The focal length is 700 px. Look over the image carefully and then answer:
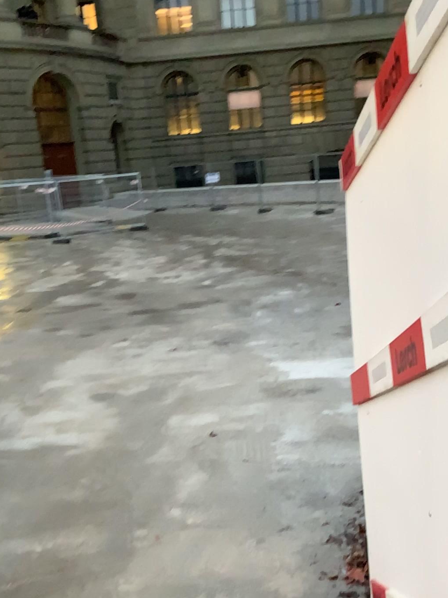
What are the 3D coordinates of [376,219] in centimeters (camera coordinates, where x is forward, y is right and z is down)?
(242, 53, -27)

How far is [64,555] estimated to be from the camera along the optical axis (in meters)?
3.91

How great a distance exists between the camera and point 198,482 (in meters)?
4.60

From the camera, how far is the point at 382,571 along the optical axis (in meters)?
2.79

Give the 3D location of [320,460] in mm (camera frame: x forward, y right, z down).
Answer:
(4832, 677, 1126)

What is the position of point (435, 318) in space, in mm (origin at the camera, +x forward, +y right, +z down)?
(1750, 532, 49)

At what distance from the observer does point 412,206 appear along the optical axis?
6.17 ft

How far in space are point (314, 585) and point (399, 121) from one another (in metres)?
2.44

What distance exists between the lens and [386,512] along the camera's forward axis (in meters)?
2.76

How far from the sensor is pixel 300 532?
3946mm

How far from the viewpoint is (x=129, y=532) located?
161 inches

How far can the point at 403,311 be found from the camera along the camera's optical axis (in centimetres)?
241

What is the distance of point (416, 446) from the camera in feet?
6.73
